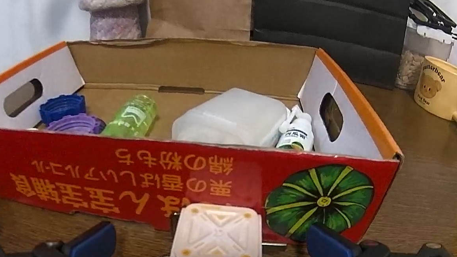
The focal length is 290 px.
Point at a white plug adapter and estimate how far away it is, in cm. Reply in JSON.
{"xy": [215, 251], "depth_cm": 13.3}
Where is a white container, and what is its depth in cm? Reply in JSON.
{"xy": [235, 115], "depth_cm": 21.8}
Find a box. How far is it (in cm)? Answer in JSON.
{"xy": [152, 170], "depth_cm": 14.9}
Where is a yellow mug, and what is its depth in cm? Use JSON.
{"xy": [445, 91], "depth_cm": 33.5}
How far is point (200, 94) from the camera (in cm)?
36.7
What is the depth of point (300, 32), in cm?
43.0
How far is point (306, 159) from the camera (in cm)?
13.4
